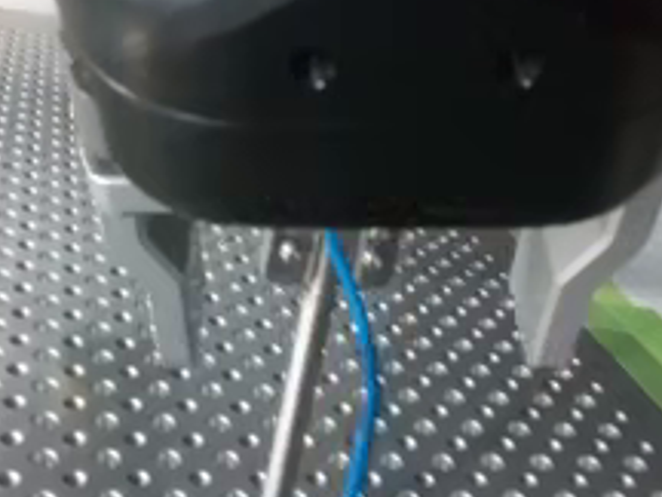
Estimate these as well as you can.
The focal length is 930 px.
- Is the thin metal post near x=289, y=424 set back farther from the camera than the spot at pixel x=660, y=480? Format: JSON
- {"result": false}
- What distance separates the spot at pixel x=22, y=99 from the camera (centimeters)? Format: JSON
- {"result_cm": 59.1}
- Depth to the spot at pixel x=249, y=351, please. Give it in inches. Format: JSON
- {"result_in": 14.8}
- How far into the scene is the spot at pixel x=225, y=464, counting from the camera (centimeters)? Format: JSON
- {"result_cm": 31.5}
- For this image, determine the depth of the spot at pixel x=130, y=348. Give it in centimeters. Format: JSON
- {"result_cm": 36.5}
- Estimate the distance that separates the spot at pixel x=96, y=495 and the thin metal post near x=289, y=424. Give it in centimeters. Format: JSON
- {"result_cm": 8.8}
